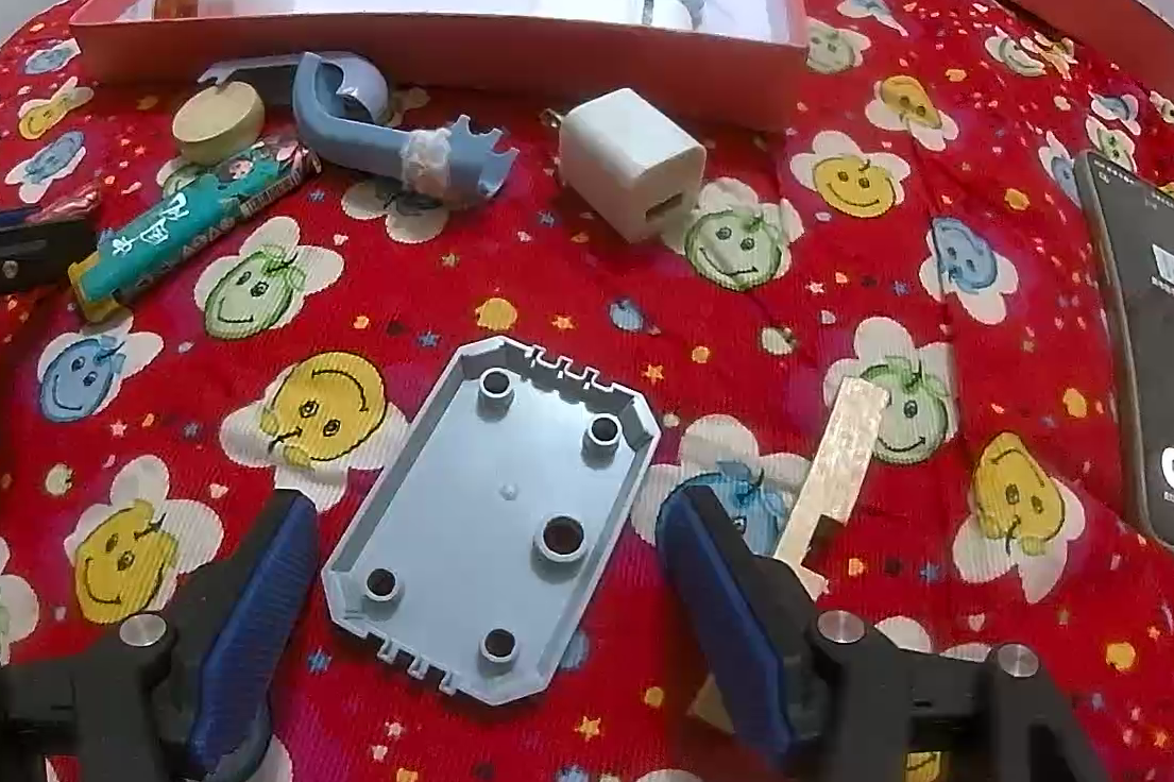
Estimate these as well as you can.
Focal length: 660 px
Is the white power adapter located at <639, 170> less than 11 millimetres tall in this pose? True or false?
false
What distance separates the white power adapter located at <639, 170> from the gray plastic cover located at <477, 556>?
My estimate is 91 millimetres.
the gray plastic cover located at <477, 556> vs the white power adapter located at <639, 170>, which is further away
The white power adapter is farther.
